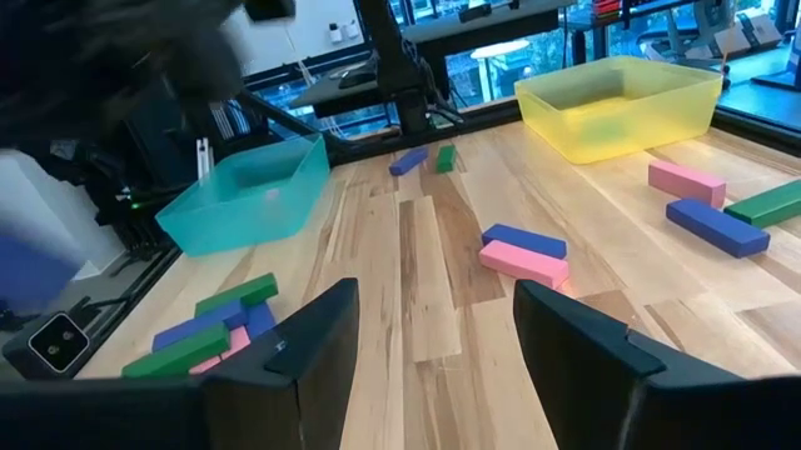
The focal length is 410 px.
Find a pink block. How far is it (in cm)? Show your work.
Position in the image: (523, 264)
Opposite edges: (481, 251), (566, 277)
Span in pixels = √((566 − 481)² + (277 − 251)²) = 89 px
True span ≈ 7.5 cm
Distance = focal length × true span / span in pixels = 410 × 7.5 / 89 = 34.6 cm
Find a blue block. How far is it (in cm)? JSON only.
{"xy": [739, 238], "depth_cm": 30.3}
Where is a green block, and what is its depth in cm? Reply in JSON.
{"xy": [771, 206], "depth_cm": 32.3}
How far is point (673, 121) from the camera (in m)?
0.48
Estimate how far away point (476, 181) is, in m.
0.54
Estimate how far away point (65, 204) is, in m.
2.98
